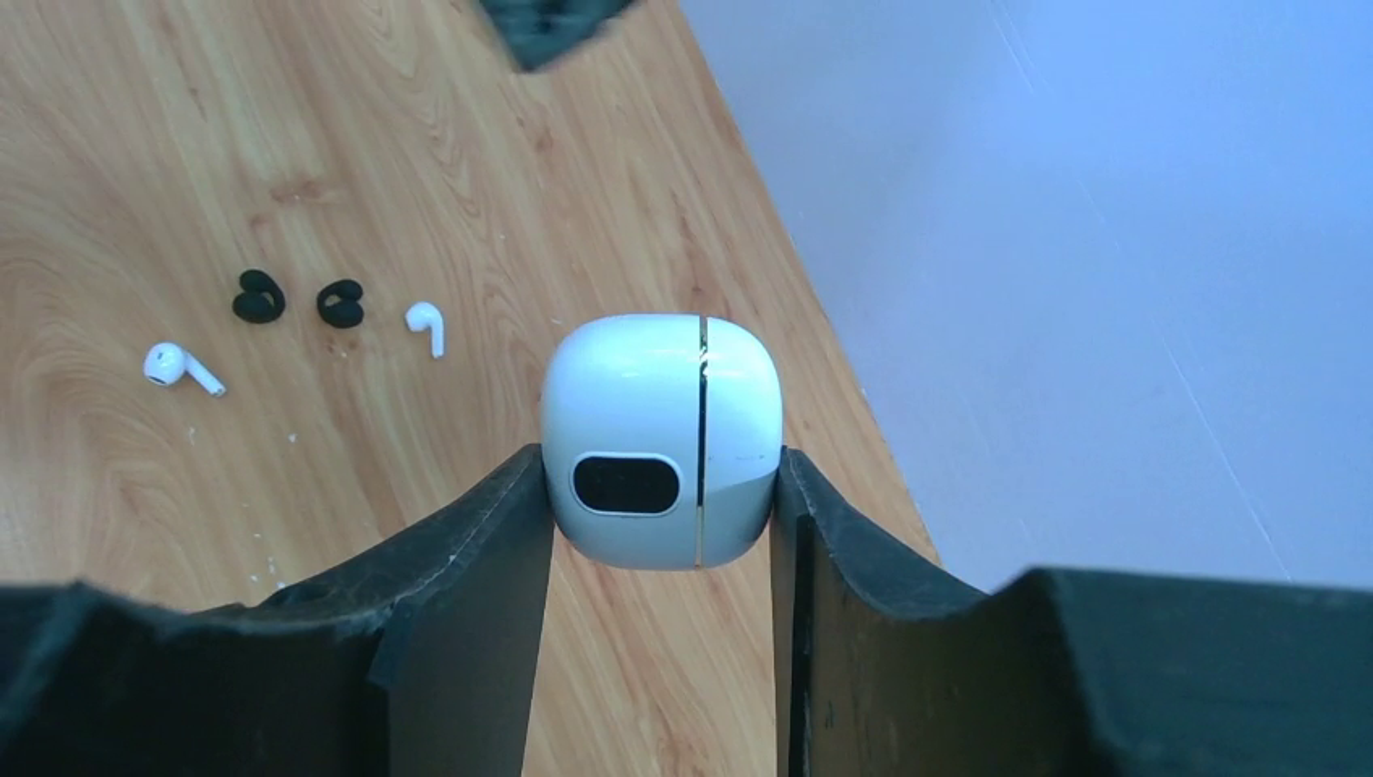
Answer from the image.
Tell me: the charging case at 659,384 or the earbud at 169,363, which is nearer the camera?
charging case

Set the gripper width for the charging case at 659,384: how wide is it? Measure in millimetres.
42

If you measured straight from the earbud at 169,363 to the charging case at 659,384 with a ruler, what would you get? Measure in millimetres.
284

